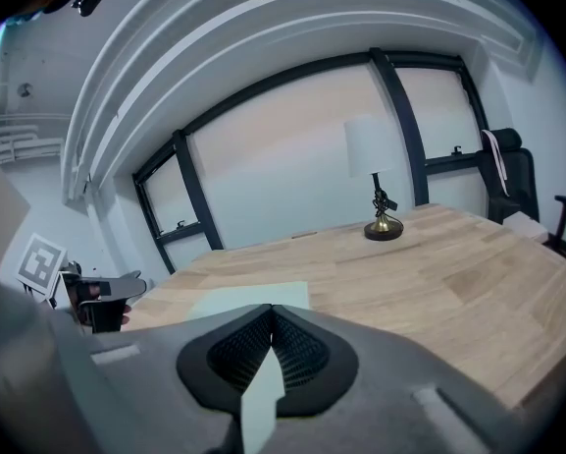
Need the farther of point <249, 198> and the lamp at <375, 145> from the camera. point <249, 198>
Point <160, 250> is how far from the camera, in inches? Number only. 55.1
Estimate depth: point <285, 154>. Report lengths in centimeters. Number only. 93.7
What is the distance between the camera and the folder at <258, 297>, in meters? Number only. 0.266
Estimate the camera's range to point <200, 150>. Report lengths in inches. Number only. 41.4
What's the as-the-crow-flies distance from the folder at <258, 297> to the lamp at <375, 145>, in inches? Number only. 17.9
